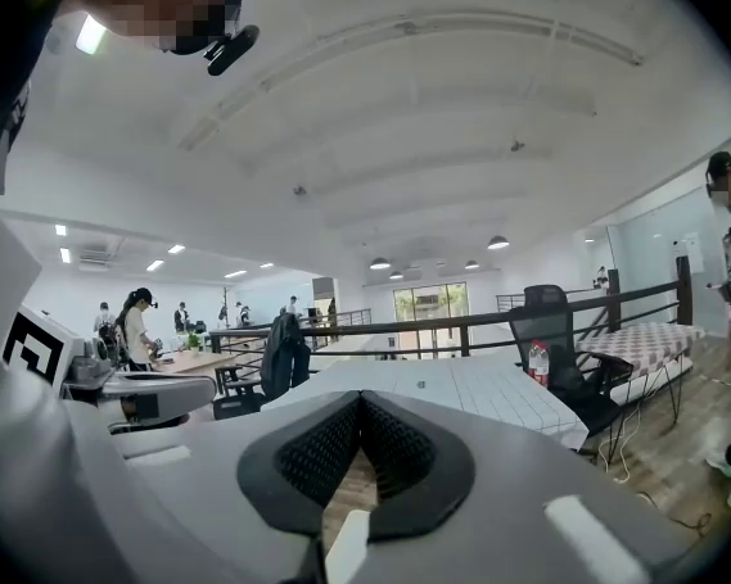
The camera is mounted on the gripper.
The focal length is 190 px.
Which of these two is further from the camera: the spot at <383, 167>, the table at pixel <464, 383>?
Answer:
The spot at <383, 167>.
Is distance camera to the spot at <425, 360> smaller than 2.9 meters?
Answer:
Yes.
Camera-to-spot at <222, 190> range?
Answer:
Approx. 2.26 meters.
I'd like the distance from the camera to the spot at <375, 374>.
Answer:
Approx. 1.09 meters.
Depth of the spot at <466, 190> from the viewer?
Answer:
Approx. 3.67 meters.
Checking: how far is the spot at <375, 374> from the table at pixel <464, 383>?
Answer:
Approx. 0.50 meters.
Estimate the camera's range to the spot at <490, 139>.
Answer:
Approx. 2.33 meters.
